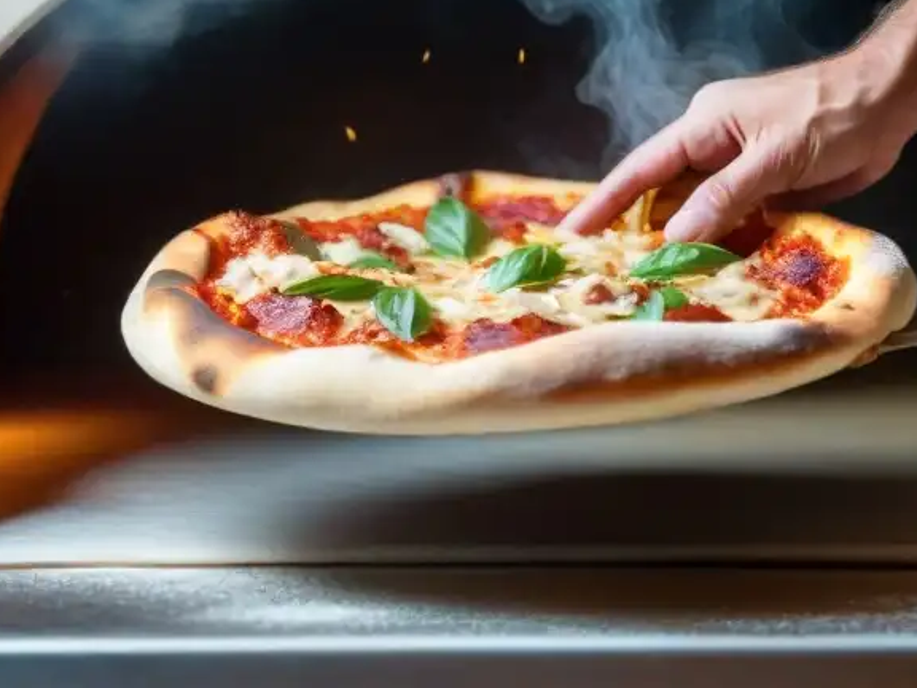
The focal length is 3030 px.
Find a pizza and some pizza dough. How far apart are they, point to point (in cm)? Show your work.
Pizza: at (507, 309), depth ~ 129.3 cm
Pizza dough: at (526, 368), depth ~ 117.4 cm
Gap in the image plane ~ 1.7 cm
Depth gap = 129.3 - 117.4 = 11.9 cm
Total distance = sqrt(gap in the image plane**2 + depth gap**2) = sqrt(1.7**2 + 11.9**2) = 12.0 cm
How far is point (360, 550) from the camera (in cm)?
128.8
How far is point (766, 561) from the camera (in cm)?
127.7
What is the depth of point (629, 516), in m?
1.341
